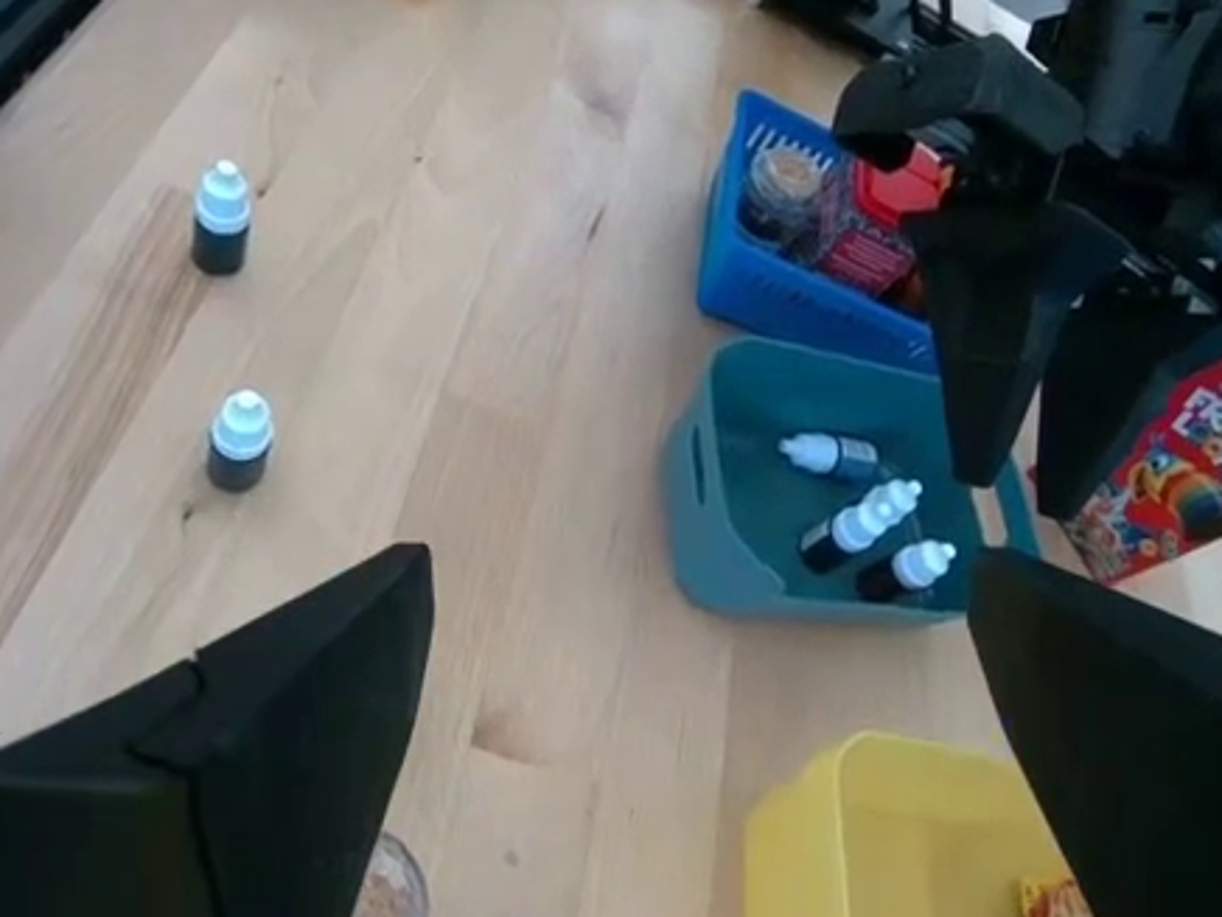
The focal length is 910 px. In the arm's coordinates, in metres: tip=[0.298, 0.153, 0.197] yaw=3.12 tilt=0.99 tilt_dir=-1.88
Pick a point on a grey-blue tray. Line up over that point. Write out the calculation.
Grey-blue tray: pixel (786, 506)
Where the gripper would land: (383, 849)
Error right in the picture ~ 0.158 m
Error up in the picture ~ 0.150 m
Picture right, in the arm's axes = (cos(yaw), sin(yaw)) = (cos(3.12), sin(3.12)) = (-1.000, 0.022)
Picture up, in the arm's axes = (-sin(yaw), cos(yaw)) = (-0.022, -1.000)
Move = error right * picture right + error up * picture up = 0.158 * (-1.000, 0.022) + 0.150 * (-0.022, -1.000) = (-0.161, -0.147) m
Goal = tip + move = (0.298, 0.153) + (-0.161, -0.147) = (0.137, 0.006) m
Length of the move = sqrt((-0.161)**2 + (-0.147)**2) = 0.218 m
Lined up already (within 0.02 m)? 0.218 >= 0.02, so no
